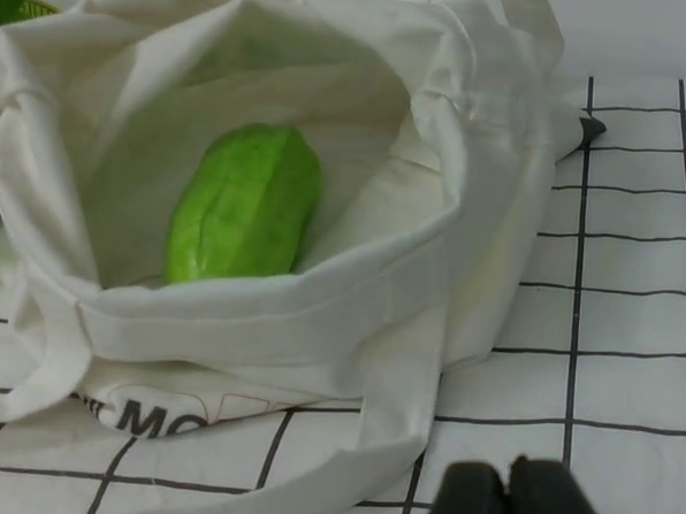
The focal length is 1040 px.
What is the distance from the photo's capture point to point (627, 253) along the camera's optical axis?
1.417 feet

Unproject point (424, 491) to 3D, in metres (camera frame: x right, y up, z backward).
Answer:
(0.026, -0.075, -0.332)

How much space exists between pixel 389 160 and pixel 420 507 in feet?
0.685

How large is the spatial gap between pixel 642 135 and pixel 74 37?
0.274 meters

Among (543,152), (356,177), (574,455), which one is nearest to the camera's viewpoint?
(574,455)

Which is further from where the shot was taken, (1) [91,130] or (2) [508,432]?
(1) [91,130]

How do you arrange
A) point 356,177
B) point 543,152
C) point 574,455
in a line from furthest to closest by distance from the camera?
point 356,177, point 543,152, point 574,455

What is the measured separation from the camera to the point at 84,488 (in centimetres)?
34.7

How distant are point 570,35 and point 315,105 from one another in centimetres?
17.1

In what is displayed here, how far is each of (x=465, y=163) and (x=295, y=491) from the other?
12.5 centimetres

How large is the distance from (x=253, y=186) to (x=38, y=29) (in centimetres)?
9.6

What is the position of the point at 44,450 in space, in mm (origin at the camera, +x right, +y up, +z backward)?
(-98, -65, -363)

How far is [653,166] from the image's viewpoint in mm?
491

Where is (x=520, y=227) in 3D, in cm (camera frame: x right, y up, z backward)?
(6.7, 1.1, -39.2)

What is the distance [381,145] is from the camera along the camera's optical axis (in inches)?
19.78

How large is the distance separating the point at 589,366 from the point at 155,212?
192 mm

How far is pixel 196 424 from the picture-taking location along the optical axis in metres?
0.362

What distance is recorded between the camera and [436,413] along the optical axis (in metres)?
0.362

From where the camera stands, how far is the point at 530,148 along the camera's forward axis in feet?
1.328

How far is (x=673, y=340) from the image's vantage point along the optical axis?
0.382 metres

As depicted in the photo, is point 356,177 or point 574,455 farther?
point 356,177

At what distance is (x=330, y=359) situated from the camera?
347mm

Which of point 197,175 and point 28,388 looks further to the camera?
point 197,175
